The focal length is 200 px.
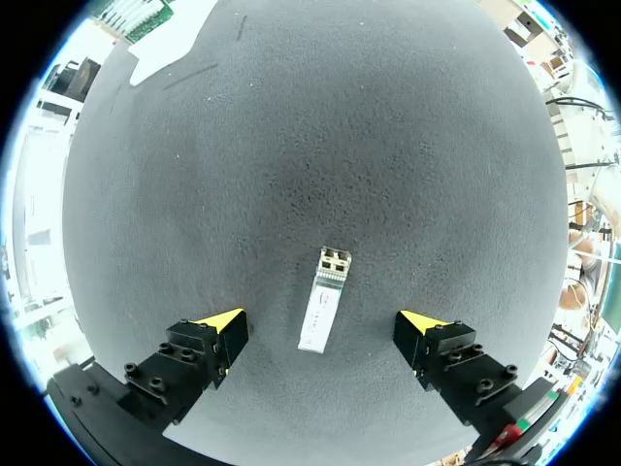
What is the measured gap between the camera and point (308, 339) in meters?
0.096

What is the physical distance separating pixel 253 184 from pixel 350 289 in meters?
0.070

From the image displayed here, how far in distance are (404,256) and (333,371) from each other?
77 millimetres

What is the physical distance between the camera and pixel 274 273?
98mm

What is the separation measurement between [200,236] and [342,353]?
101 mm

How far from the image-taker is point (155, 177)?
9.7 cm

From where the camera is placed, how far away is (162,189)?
0.097m

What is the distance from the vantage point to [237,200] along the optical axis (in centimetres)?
9.6

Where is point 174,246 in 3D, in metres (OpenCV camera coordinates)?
(-0.087, 0.005, 0.099)

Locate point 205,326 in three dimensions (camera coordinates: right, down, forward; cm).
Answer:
(-4.9, 3.8, 7.1)

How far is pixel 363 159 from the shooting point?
3.65 inches

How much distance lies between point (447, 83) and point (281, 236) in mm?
145

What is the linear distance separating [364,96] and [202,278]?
0.440 feet

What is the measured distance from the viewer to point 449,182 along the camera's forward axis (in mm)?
92

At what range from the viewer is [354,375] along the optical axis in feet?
0.330

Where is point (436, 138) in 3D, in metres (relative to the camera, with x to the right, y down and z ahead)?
(0.064, -0.055, 0.090)

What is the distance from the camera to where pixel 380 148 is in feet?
0.301

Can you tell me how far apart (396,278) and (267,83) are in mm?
129
